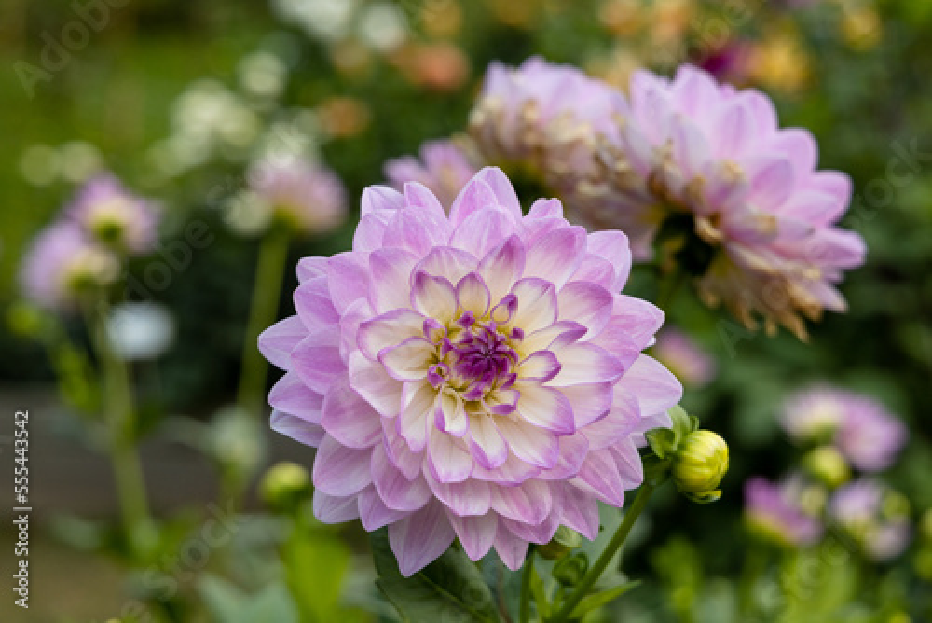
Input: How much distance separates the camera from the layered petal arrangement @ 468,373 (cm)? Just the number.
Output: 40.1
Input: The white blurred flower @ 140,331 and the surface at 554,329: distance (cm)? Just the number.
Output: 81.3
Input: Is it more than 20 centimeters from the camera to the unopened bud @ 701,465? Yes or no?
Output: Yes
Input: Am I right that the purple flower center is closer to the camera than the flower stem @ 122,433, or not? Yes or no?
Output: Yes
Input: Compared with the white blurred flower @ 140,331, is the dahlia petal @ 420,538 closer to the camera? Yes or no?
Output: Yes
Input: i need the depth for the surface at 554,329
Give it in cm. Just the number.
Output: 39.2
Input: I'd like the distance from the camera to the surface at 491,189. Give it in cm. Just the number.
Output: 39.7
